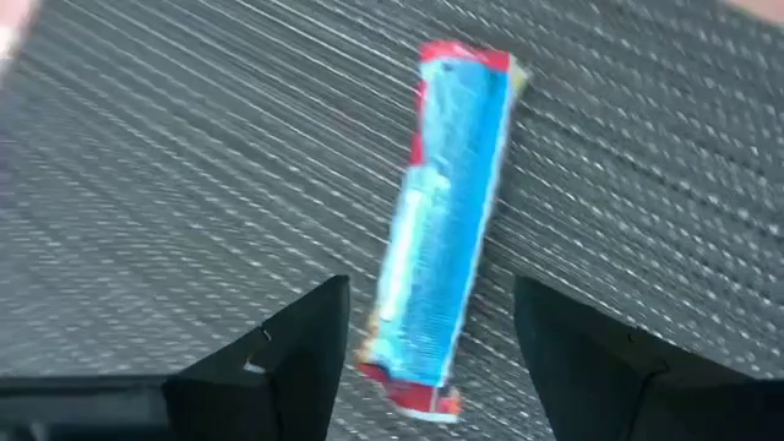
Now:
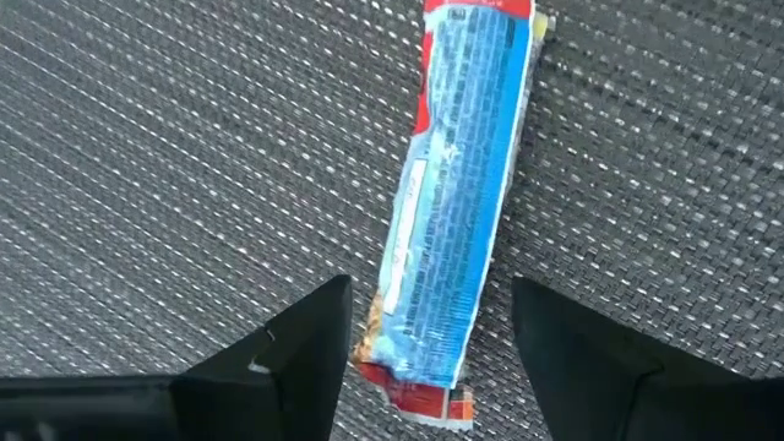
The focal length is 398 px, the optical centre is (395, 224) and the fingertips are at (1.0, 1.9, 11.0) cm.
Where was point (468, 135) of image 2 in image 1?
[456, 169]
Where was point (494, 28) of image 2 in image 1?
[478, 80]
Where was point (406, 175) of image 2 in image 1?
[402, 201]
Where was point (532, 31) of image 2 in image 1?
[510, 83]
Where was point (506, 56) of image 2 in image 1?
[488, 104]
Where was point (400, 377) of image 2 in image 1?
[396, 376]
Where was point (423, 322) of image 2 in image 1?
[416, 328]
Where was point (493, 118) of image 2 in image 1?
[476, 155]
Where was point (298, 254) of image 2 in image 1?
[305, 267]
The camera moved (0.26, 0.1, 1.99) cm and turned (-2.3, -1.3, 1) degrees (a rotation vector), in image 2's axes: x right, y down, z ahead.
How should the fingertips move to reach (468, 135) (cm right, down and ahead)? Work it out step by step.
Match in image 1: (456, 169)
Lens distortion: small
With the camera's turn undone = (456, 169) rotated by (2.3, 1.3, -1) degrees = (465, 151)
Disparity in y = 151 - 135 = 16 px
Pixels from centre = 151 - 224 = -73 px
Depth = (focal length · move down - pixels from centre · move ahead) / disparity = (398 · 0.1 - (-73) · 1.99) / 16 = (39.8 - (-145.27)) / 16 = 185.07 / 16 = 11.6 cm
Right of the camera = (x - centre x) · depth / focal length = (468 - 395) · 11.6 / 398 = 2.1 cm
Down from the camera = (y - centre y) · depth / focal length = (135 - 224) · 11.6 / 398 = -2.6 cm
From the fingertips = (right, down, depth) - fingertips = (2.1, -2.6, 11.6) - (1.0, 1.9, 11.0) = (1.1, -4.5, 0.6) cm
If I closed now, would that point be between the fingertips? no
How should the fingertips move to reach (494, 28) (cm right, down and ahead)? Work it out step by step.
Match in image 1: (478, 80)
Lens distortion: small
With the camera's turn undone = (478, 80) rotated by (2.3, 1.3, -1) degrees = (486, 59)
Disparity in y = 59 - 28 = 31 px
Pixels from centre = 59 - 224 = -165 px
Depth = (focal length · move down - pixels from centre · move ahead) / disparity = (398 · 0.1 - (-165) · 1.99) / 31 = (39.8 - (-328.35)) / 31 = 368.15 / 31 = 11.9 cm
Right of the camera = (x - centre x) · depth / focal length = (494 - 395) · 11.9 / 398 = 3.0 cm
Down from the camera = (y - centre y) · depth / focal length = (28 - 224) · 11.9 / 398 = -5.9 cm
From the fingertips = (right, down, depth) - fingertips = (3.0, -5.9, 11.9) - (1.0, 1.9, 11.0) = (2.0, -7.8, 0.9) cm
If I closed now, would that point be between the fingertips? no
